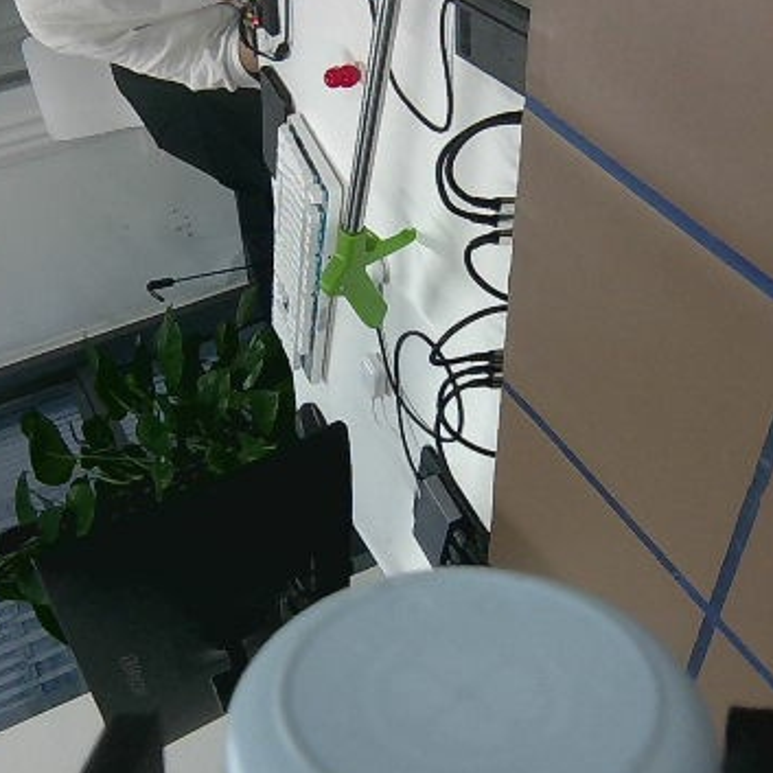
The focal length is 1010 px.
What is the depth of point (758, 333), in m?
0.504
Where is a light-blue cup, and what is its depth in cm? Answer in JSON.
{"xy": [460, 732], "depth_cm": 11.8}
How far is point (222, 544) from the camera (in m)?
0.997
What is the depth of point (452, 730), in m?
0.119
